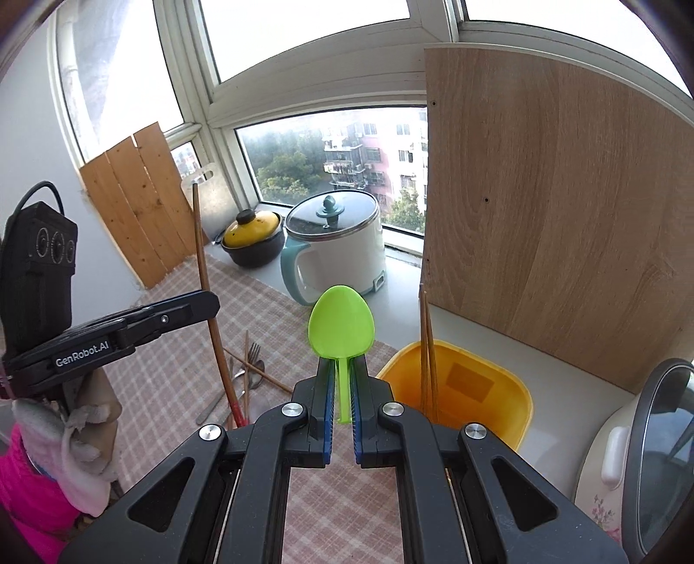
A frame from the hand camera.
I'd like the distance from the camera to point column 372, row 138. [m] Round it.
Somewhere near 0.47 m.

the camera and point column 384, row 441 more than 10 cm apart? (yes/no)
No.

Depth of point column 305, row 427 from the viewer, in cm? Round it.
Looks like 7 cm.

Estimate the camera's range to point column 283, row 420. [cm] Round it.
Roughly 7 cm.

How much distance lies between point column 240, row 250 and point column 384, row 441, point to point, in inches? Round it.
Roughly 23 in.

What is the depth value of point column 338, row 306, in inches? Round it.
Roughly 5 in from the viewpoint.

